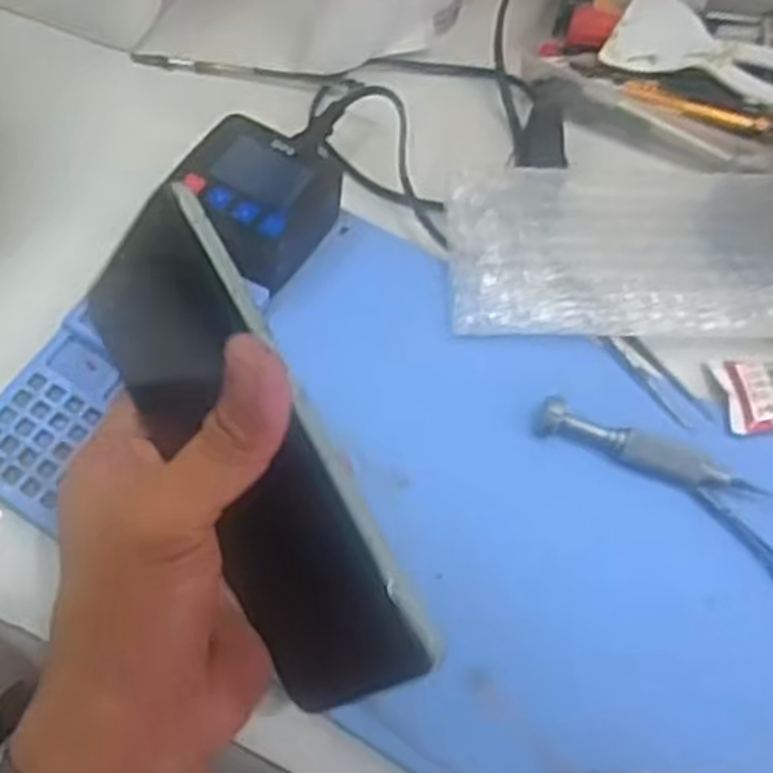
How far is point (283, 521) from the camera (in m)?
0.301
